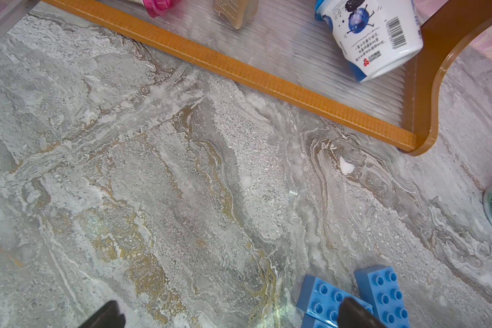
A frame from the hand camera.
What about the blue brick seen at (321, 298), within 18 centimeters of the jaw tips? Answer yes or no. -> yes
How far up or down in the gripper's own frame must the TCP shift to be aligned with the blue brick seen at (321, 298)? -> down by 9.3 centimeters
